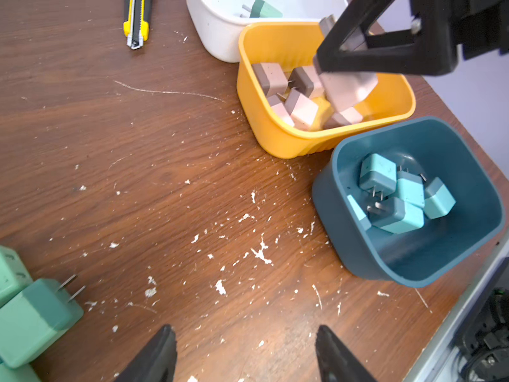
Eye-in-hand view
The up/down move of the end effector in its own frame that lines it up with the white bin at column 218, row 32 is 153 mm up.
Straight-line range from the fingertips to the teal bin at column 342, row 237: 189 mm.
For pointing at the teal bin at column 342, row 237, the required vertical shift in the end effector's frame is down.
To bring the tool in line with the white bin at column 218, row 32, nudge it left.
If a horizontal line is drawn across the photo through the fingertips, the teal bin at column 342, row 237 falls above it.
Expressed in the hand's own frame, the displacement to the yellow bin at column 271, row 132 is 34 mm to the right, 47 mm up and 201 mm forward.
